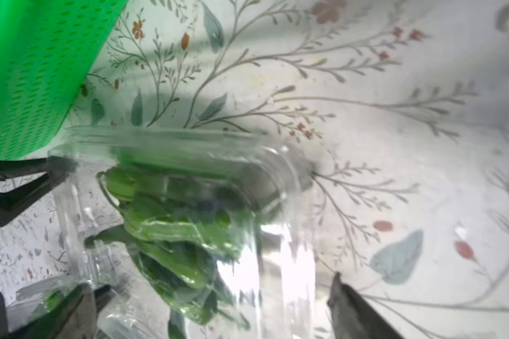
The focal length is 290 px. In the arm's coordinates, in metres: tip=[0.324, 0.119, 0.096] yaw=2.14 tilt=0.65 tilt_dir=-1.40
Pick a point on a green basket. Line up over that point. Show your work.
Green basket: pixel (29, 3)
Where the gripper would land: (308, 198)
Error right in the image ~ -0.137 m
Error up in the image ~ 0.098 m
Image right, in the arm's axes = (cos(yaw), sin(yaw)) = (cos(2.14), sin(2.14)) = (-0.539, 0.842)
Image up, in the arm's axes = (-sin(yaw), cos(yaw)) = (-0.842, -0.539)
Move = error right * image right + error up * image up = -0.137 * (-0.539, 0.842) + 0.098 * (-0.842, -0.539) = (-0.009, -0.168) m
Target = tip + move = (0.324, 0.119) + (-0.009, -0.168) = (0.315, -0.049) m
Distance to move = sqrt((-0.009)**2 + (-0.168)**2) = 0.168 m
Already lined up (within 0.02 m)? 0.168 >= 0.02, so no
